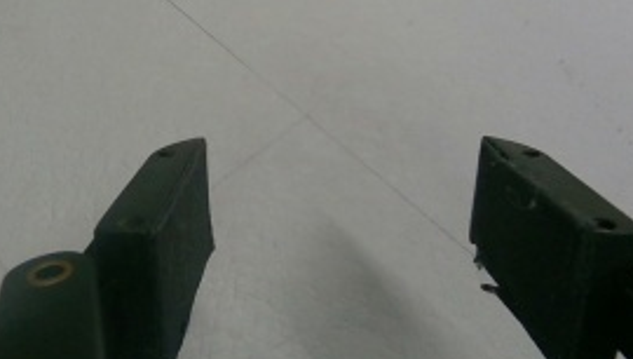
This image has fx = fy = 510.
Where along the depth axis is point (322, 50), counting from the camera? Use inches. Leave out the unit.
7.0
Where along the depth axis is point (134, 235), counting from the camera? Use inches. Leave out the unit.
2.6
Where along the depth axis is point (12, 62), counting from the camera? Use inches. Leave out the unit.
6.4
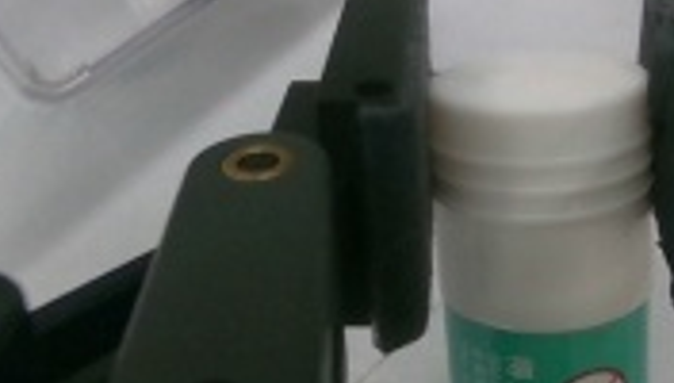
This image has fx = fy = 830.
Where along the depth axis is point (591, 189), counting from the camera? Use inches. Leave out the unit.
3.6
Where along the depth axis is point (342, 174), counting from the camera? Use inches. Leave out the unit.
3.3
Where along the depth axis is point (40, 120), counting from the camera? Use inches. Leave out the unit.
7.3
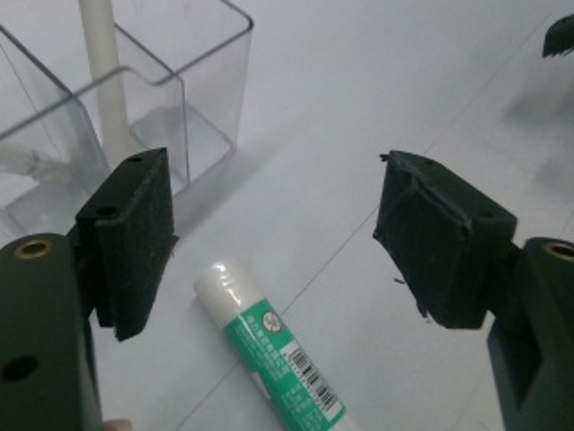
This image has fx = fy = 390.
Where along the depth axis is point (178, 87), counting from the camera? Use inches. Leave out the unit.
5.8
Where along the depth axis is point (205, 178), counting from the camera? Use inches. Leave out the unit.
8.8
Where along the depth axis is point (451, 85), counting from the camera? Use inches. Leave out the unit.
11.9
